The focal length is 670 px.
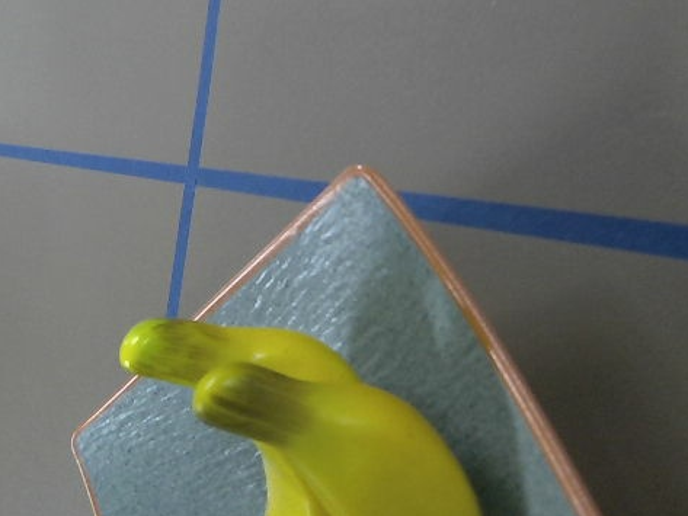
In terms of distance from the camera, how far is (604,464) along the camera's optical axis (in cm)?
21.7

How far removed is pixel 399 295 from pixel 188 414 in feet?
0.40

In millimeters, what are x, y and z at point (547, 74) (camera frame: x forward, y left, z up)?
(233, -69, 63)

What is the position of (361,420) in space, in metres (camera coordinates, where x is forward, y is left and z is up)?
(0.168, -0.004, -0.040)

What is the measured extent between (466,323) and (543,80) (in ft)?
0.33

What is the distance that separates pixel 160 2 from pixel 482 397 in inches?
12.37

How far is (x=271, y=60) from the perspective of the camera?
0.32 meters

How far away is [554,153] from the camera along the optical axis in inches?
9.07

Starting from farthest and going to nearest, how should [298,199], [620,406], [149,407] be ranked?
[298,199]
[149,407]
[620,406]

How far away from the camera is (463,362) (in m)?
0.19

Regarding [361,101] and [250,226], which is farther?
[250,226]

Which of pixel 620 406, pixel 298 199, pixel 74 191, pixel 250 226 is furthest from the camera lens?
pixel 74 191

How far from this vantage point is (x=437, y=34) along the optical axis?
262mm

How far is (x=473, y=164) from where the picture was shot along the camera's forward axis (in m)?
0.25

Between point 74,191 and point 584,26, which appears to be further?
point 74,191

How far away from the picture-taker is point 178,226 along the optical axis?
0.37 metres

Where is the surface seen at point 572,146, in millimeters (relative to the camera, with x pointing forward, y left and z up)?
(227, -75, 37)

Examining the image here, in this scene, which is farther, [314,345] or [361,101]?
[361,101]

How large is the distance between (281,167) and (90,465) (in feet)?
0.53

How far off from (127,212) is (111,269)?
39mm

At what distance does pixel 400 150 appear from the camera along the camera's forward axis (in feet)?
0.89

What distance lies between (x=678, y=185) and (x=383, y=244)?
8.9cm

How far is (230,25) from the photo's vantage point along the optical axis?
34.5 cm
